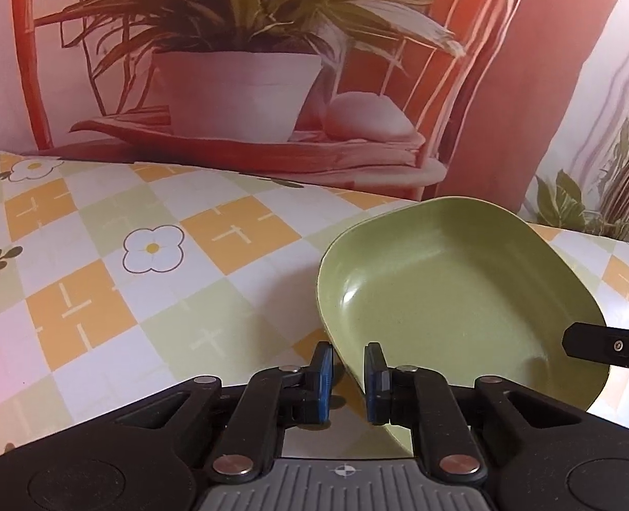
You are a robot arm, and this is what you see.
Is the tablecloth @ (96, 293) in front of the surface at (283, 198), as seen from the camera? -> yes
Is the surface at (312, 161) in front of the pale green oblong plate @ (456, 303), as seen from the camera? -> no
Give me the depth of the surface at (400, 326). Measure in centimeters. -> 19.2 centimeters
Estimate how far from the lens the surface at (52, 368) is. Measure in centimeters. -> 15.8 centimeters
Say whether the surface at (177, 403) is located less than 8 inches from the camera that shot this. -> yes
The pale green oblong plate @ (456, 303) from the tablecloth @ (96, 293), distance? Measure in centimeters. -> 20.2 centimeters
